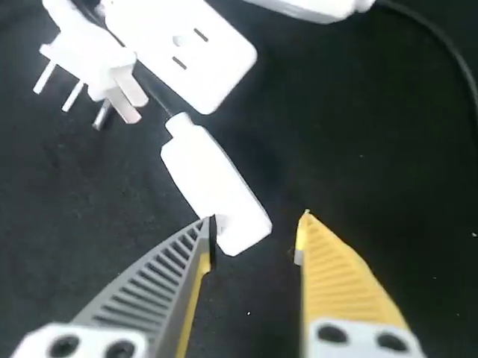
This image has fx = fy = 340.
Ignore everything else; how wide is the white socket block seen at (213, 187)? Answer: 2.3 centimeters
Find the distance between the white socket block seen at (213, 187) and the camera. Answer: 12.2 centimeters
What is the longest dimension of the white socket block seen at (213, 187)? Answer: 5.6 centimeters
